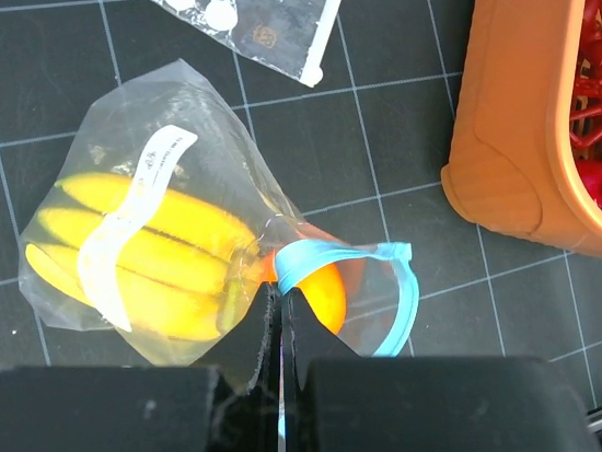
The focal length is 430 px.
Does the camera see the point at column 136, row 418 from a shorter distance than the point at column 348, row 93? Yes
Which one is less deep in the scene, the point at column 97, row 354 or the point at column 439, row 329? The point at column 97, row 354
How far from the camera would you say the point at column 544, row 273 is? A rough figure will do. 0.47 m
